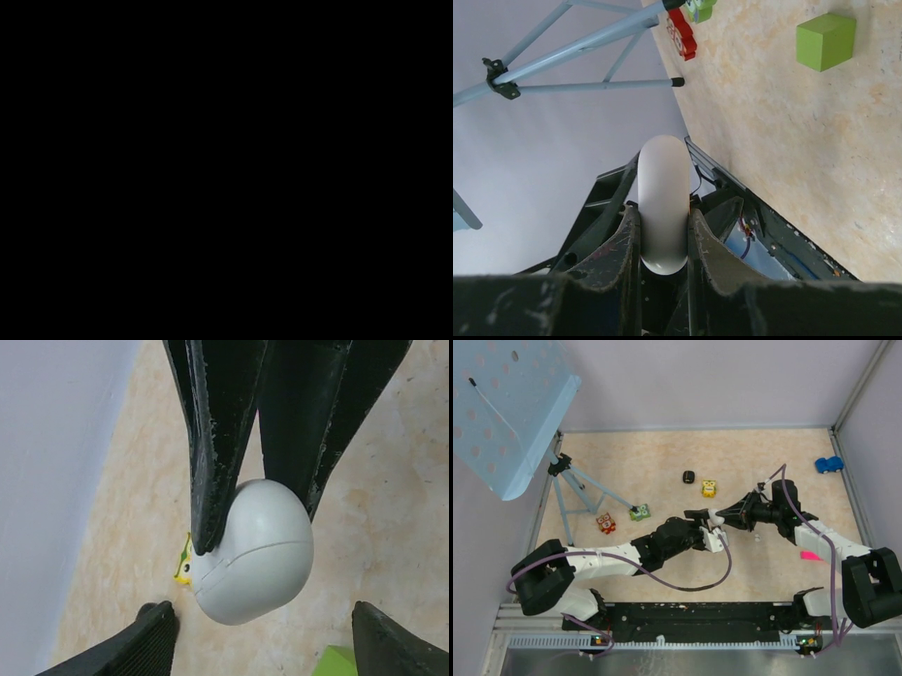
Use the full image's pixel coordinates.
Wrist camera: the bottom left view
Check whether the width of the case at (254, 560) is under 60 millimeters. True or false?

True

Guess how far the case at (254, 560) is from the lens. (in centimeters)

11.5

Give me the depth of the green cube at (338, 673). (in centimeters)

24.8

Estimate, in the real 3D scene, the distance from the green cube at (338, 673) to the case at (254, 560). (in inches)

6.2

